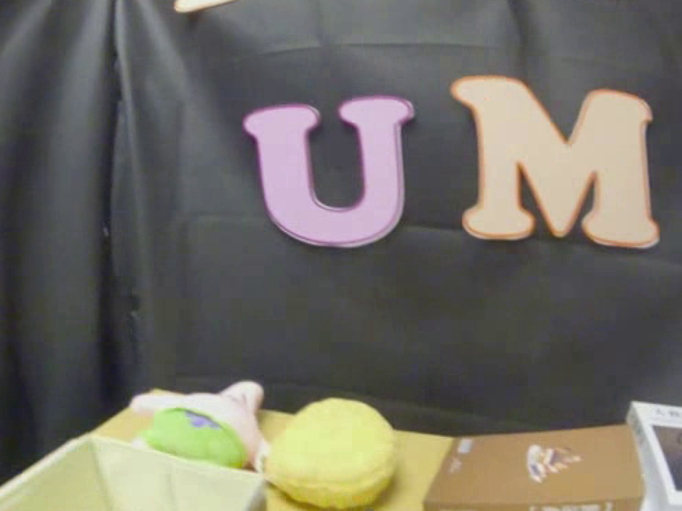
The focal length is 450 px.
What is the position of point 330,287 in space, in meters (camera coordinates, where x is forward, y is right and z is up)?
(0.844, -0.019, -0.068)

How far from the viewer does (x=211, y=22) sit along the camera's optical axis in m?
0.88

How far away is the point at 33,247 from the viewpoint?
0.76 metres

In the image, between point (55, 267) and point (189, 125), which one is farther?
point (189, 125)

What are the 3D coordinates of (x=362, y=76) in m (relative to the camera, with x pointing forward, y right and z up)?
(0.787, 0.054, 0.389)

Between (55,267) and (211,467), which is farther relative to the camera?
(55,267)

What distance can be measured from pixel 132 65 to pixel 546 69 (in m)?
0.85

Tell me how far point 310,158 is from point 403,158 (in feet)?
0.58

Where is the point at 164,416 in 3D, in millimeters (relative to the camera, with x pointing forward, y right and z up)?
(513, -226, -236)

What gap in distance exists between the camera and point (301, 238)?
862mm

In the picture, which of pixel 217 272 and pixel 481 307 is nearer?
pixel 481 307

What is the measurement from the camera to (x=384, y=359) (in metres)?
0.82

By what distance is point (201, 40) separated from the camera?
2.932 ft

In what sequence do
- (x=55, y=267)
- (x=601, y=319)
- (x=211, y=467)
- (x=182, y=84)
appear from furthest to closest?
(x=182, y=84), (x=55, y=267), (x=601, y=319), (x=211, y=467)

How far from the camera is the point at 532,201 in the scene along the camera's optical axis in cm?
72.1

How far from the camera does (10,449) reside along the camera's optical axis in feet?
2.11

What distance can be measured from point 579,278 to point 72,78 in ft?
3.61

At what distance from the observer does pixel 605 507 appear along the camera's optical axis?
0.35m

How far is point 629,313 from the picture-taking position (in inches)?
26.67

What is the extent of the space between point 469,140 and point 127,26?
2.705ft

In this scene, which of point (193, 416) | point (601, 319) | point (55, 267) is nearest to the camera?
point (193, 416)

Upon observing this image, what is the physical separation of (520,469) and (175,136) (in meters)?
0.94

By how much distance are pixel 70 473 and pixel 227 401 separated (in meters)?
0.29
